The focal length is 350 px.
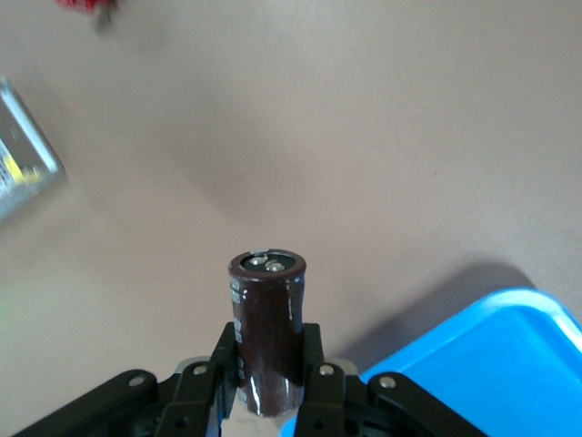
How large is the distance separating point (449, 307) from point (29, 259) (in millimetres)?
415

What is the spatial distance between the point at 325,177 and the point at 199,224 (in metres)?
0.12

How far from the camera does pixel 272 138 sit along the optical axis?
0.29 meters

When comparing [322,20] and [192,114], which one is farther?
[192,114]

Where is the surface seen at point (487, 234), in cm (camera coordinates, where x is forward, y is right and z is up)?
(26.7, 14.8, -0.9)

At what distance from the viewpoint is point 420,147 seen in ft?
0.87

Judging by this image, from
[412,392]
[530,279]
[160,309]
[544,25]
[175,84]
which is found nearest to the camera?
[412,392]

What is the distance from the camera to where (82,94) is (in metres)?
0.32

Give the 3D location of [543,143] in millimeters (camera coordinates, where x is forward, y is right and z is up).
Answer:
(247, 176, 56)

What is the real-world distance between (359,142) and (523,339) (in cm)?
20.0

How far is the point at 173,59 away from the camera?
290mm

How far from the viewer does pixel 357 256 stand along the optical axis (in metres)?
0.29

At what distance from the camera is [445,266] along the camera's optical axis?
27.9cm

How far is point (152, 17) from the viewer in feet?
0.94

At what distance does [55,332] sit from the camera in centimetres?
38.3

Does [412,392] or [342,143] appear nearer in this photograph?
[412,392]

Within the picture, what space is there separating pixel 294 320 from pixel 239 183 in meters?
0.19
